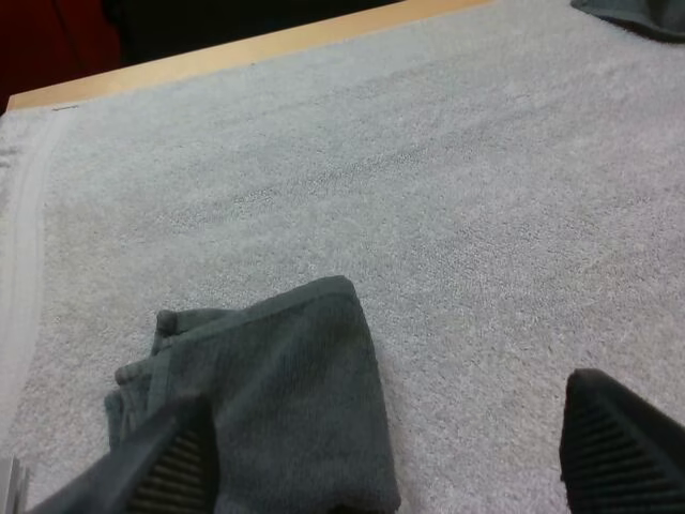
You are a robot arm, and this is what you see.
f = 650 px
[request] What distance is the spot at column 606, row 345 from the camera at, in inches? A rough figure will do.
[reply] ~12 in.
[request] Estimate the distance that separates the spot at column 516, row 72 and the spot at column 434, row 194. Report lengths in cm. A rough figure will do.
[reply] ~14 cm.
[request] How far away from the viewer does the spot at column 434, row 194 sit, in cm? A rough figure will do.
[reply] ~38 cm.
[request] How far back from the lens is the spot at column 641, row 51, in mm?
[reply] ~463 mm.
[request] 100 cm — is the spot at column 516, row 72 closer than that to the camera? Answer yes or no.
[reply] Yes.
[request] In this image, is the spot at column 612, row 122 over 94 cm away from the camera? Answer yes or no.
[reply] No.
